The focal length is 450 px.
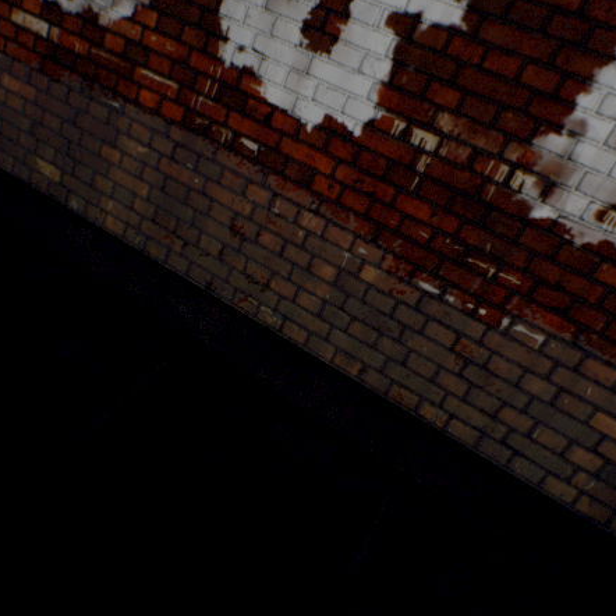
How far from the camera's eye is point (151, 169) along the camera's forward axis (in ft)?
8.01

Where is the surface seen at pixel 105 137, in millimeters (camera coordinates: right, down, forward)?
(-1147, -970, 2512)

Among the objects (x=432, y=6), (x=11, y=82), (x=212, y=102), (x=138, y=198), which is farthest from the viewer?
(x=11, y=82)

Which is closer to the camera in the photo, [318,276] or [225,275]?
[318,276]

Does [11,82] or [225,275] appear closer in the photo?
[225,275]

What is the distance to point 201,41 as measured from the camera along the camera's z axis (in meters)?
2.18

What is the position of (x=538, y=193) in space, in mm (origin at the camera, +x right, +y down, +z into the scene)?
(939, -471, 1788)

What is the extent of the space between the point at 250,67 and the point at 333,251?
0.97 m

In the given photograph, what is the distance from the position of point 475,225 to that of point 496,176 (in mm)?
213

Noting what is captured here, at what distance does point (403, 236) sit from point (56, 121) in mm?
2149

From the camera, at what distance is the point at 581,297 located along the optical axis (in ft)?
5.94

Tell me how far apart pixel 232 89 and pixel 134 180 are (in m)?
0.77

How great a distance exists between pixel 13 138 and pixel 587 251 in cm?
322

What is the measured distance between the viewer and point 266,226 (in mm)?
2261

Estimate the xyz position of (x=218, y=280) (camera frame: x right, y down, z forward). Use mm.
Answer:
(-490, -153, 2436)

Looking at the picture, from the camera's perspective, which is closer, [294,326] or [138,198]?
[294,326]

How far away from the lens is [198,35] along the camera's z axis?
218cm

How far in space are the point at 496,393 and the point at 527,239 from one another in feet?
2.30

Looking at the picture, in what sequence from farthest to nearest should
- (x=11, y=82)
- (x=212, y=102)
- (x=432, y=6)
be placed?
(x=11, y=82), (x=212, y=102), (x=432, y=6)

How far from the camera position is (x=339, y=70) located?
197 centimetres

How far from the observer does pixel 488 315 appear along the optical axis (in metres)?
1.96

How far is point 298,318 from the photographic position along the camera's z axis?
230 centimetres

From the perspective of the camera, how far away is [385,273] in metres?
2.09
